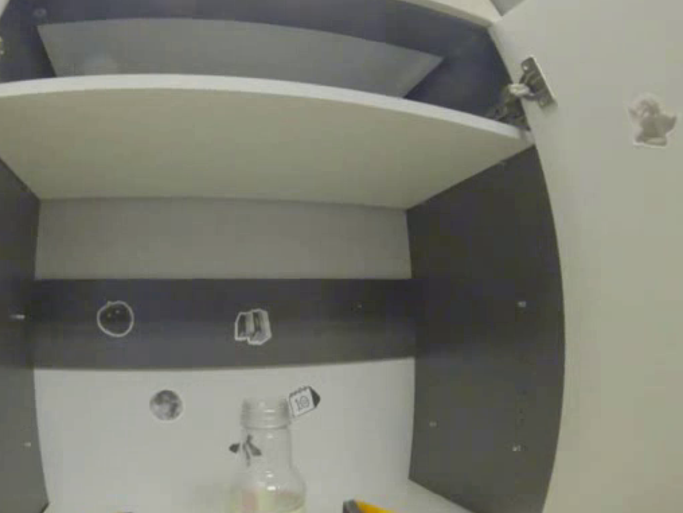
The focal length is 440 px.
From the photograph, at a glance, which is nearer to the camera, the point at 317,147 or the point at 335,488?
the point at 317,147

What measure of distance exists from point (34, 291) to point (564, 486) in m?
0.599

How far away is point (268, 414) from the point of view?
0.298 metres

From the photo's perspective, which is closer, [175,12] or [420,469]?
[175,12]

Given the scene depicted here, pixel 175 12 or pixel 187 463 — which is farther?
pixel 187 463

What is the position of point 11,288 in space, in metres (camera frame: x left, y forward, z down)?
(0.325, 0.335, 0.030)

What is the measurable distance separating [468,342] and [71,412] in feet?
1.542

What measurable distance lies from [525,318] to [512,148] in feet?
0.621

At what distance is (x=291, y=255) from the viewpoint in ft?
1.761

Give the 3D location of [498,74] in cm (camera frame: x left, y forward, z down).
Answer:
(-18.5, 41.8, -22.7)

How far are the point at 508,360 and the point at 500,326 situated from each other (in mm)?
41

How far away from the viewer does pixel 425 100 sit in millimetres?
554

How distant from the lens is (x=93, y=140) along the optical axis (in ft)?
1.027

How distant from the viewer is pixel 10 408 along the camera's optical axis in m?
0.298

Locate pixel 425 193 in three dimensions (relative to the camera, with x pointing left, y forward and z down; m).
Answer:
(-0.111, 0.546, -0.093)

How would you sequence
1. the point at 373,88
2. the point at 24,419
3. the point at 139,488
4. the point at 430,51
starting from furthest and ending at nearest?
1. the point at 373,88
2. the point at 430,51
3. the point at 139,488
4. the point at 24,419

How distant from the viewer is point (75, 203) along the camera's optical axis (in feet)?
1.454

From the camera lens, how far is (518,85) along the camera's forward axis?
14.95 inches

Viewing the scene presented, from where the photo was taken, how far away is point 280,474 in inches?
11.24

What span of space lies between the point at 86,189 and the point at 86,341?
202mm

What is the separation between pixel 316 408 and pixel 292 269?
200 millimetres

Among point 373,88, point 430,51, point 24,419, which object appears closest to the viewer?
point 24,419

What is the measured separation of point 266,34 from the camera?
432 mm
